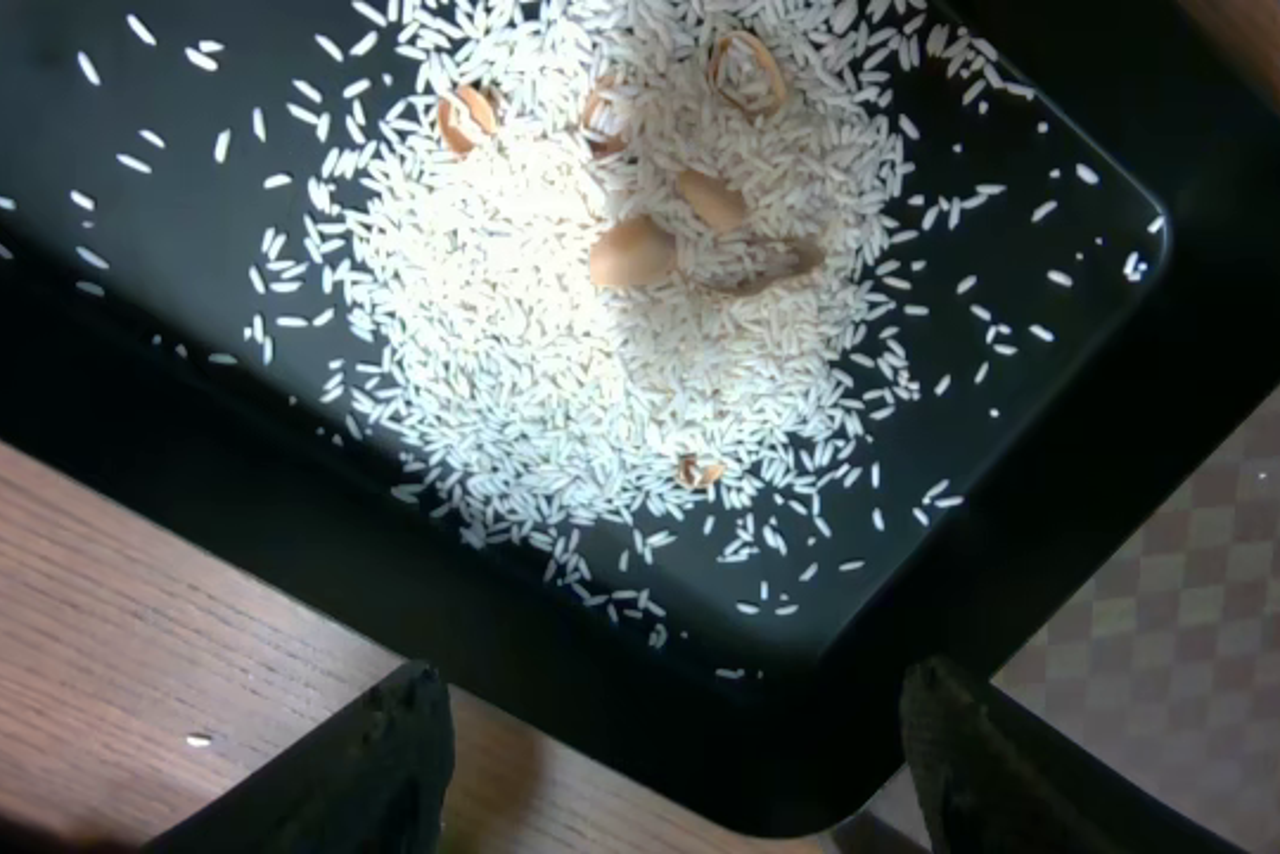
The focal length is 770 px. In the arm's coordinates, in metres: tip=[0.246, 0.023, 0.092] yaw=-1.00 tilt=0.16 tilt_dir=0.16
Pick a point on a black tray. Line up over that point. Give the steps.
Black tray: at (174, 430)
Spot straight below the gripper: (642, 442)
Error right in the image ≈ -0.104 m
Error up in the image ≈ 0.007 m
Image right, in the arm's axes = (cos(yaw), sin(yaw)) = (cos(-1.00), sin(-1.00)) = (0.540, -0.841)
Image up, in the arm's axes = (-sin(yaw), cos(yaw)) = (0.841, 0.540)
Move = error right · image right + error up · image up = -0.104 · (0.540, -0.841) + 0.007 · (0.841, 0.540) = (-0.050, 0.091) m
New position = tip + move = (0.246, 0.023) + (-0.050, 0.091) = (0.196, 0.114) m
Distance to move = √((-0.050)² + 0.091²) = 0.104 m
Lined up to begin with (within 0.02 m)? 0.104 ≥ 0.02, so no
